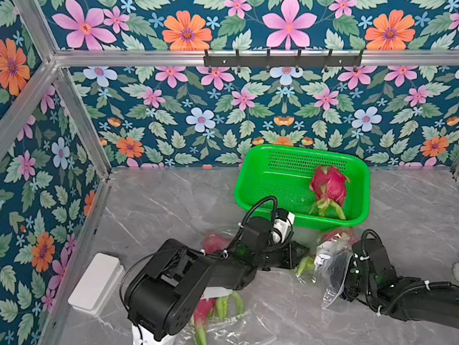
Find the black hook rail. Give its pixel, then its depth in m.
(297, 61), 0.932 m
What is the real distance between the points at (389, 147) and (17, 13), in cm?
106.2
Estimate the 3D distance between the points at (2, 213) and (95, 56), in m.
0.441
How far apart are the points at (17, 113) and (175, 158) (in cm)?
49.1
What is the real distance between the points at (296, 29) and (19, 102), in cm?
66.0
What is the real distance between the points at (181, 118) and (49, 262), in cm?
53.4
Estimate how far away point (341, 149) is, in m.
1.192
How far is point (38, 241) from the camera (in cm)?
92.5
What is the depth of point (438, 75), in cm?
100.1
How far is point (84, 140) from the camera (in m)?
1.138
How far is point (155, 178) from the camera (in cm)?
121.4
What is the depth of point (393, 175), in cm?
121.9
